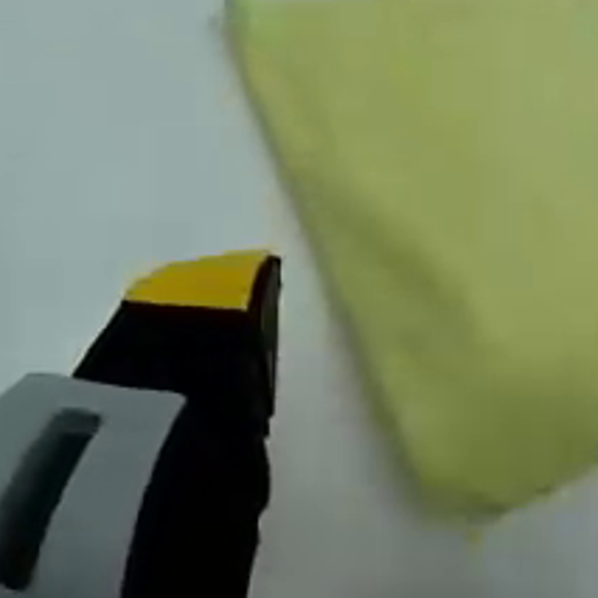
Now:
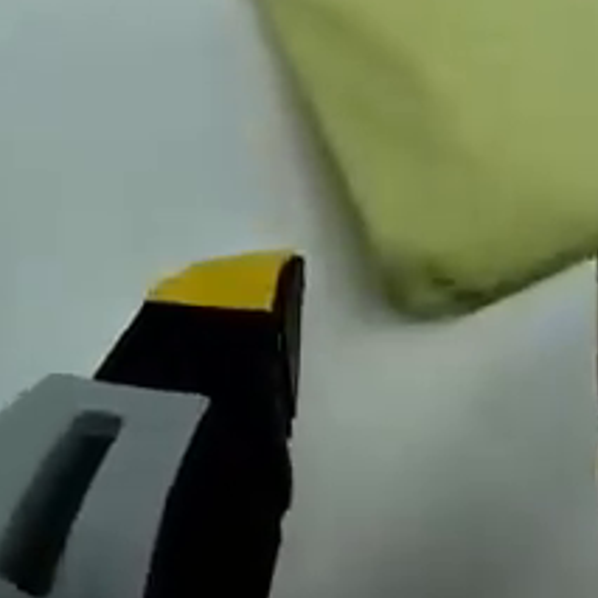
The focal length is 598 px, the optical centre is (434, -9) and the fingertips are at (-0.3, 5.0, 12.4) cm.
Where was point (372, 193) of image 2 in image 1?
[417, 428]
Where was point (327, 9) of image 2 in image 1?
[366, 211]
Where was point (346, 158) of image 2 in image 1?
[396, 401]
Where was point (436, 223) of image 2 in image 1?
[471, 444]
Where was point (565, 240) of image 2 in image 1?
[590, 437]
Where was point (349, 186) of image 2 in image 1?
[397, 425]
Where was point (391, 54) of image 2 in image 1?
[430, 267]
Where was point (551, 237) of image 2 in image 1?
[576, 435]
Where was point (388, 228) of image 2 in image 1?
[429, 453]
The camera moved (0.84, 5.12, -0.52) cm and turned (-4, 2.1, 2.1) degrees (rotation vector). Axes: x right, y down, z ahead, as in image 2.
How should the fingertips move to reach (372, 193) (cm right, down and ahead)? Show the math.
Match in image 1: (417, 428)
Lens distortion: too large to triangulate
Depth ≈ 13.9 cm
Right of the camera ≈ -1.5 cm
Down from the camera ≈ 4.9 cm
Offset = (right, down, depth) - fingertips = (-1.5, 4.9, 13.9) - (-0.3, 5.0, 12.4) = (-1.2, -0.1, 1.5) cm
Between the fingers? maybe
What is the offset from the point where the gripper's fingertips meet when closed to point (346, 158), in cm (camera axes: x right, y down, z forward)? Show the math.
Match in image 1: (396, 401)
Lens distortion: too large to triangulate
Depth ≈ 14.5 cm
Right of the camera ≈ -2.2 cm
Down from the camera ≈ 4.2 cm
Offset = (right, down, depth) - fingertips = (-2.2, 4.2, 14.5) - (-0.3, 5.0, 12.4) = (-1.9, -0.8, 2.1) cm
Between the fingers? no
